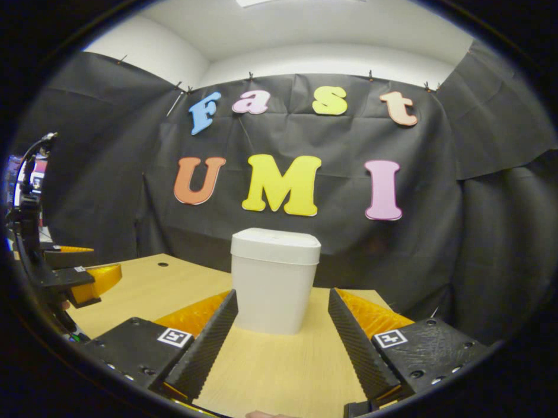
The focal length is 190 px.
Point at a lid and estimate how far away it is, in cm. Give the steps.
Pixel: (258, 243)
Edge pixels: (232, 241), (320, 251)
Span in the image = √((320 − 232)² + (251 − 241)²) = 89 px
Actual span ≈ 18.8 cm
Depth = focal length × actual span ÷ span in the image = 190 × 18.8 ÷ 89 = 40.1 cm
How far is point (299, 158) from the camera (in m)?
0.830
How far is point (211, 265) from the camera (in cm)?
85.2
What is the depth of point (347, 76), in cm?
80.2
